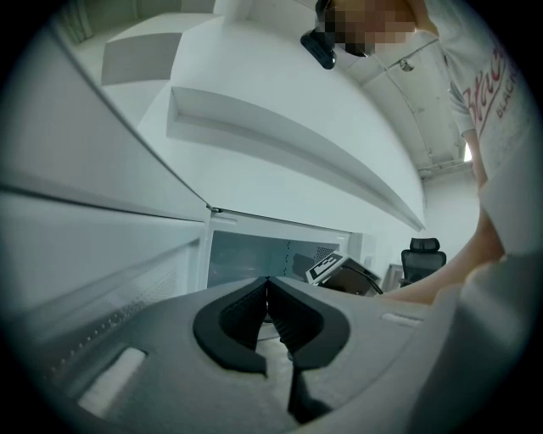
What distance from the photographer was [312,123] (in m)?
0.542

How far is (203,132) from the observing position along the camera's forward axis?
19.71 inches

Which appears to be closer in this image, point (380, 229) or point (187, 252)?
point (187, 252)

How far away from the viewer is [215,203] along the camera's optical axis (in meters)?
0.509

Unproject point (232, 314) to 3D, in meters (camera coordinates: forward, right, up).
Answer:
(0.064, -0.022, -0.059)

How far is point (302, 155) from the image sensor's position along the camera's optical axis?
0.701 meters

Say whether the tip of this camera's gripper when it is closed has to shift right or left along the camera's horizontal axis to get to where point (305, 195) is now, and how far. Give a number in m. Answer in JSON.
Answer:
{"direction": "right", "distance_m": 0.193}

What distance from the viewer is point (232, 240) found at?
1.483ft

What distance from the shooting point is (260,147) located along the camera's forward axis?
60.4cm

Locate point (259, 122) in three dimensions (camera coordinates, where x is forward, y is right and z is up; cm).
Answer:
(53.3, -4.9, 44.3)

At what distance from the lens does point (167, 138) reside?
433 millimetres

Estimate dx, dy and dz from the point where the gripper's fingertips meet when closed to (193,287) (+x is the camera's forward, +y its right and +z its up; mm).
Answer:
(17, -97, -33)

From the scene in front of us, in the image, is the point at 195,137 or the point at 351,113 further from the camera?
the point at 351,113

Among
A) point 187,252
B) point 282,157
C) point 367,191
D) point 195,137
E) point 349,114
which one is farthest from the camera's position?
point 367,191

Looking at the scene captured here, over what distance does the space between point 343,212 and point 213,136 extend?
88.8 centimetres

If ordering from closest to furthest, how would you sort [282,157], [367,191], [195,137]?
[195,137] < [282,157] < [367,191]

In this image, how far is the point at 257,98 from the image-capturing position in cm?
43.6

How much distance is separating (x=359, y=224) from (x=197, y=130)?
3.943 ft

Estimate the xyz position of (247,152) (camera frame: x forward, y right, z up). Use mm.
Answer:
(577, -107, 304)

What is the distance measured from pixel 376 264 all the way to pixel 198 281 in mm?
1469

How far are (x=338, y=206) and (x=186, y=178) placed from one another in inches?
34.10

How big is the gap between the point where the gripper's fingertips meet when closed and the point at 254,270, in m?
0.405

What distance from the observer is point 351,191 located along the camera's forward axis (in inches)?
33.92

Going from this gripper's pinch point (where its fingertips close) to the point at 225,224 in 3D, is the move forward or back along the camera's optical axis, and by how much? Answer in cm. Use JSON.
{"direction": "forward", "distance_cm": 7.8}

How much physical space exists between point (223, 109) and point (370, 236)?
736mm

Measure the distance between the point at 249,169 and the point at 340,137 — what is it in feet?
1.834
